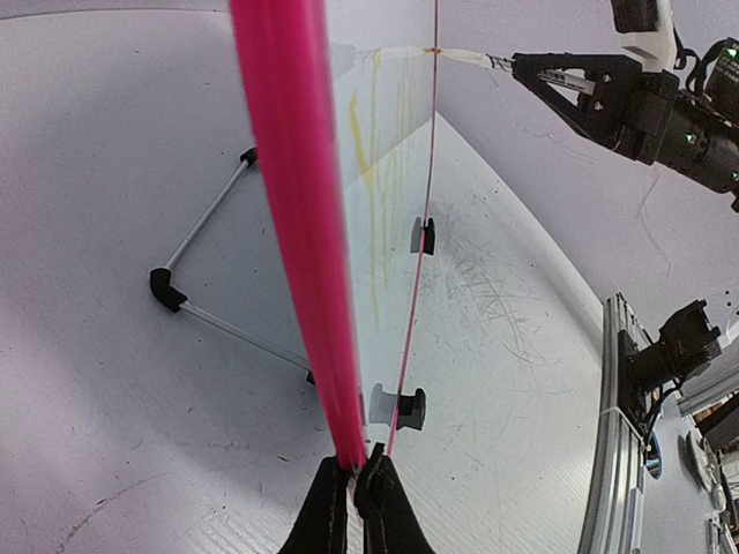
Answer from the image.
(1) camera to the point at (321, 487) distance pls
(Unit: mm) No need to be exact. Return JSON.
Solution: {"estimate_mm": 76}
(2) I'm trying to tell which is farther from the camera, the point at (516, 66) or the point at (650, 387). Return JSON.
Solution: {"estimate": "point at (650, 387)"}
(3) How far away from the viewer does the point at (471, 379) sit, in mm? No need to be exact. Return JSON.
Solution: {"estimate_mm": 296}
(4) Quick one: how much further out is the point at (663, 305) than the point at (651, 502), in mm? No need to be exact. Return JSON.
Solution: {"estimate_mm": 243}
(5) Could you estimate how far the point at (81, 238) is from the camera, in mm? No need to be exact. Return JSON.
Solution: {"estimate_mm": 177}
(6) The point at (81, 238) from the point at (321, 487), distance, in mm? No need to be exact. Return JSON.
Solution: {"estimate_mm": 186}
